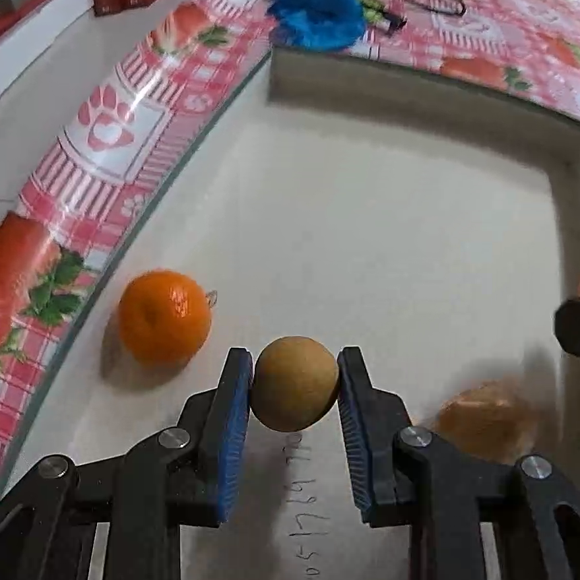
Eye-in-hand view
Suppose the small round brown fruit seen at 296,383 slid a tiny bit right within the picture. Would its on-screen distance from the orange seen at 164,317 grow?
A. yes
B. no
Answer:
A
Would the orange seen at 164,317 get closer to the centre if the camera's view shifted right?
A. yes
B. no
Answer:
B
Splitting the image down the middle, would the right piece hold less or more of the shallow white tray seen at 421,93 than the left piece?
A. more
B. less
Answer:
A
